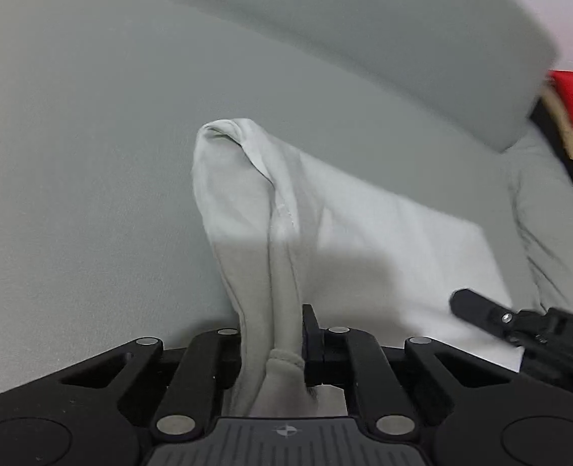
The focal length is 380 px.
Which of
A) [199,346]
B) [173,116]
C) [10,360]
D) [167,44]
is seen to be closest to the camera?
[199,346]

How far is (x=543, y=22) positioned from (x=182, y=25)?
64.7 centimetres

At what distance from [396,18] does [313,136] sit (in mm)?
271

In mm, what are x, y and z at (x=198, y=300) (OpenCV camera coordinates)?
(-45, 35, 188)

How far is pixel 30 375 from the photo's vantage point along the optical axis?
129 mm

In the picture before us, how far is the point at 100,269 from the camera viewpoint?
6.86 inches

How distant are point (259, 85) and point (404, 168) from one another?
0.168 meters

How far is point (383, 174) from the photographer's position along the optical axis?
0.343 metres

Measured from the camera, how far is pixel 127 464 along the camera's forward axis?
4.7 cm

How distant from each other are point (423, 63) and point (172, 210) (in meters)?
0.441

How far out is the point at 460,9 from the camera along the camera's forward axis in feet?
1.400

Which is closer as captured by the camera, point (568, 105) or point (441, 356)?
point (441, 356)

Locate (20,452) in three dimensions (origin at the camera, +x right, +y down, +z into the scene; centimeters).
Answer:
(-4.4, 3.7, 4.2)

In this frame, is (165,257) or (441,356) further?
(165,257)

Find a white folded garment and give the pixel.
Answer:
[366,234]

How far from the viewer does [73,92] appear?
233 millimetres

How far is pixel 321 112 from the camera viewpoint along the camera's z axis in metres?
0.358

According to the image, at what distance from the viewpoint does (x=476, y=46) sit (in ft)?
1.501

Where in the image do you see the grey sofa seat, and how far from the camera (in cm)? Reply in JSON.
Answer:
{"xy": [34, 172], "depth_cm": 18.5}
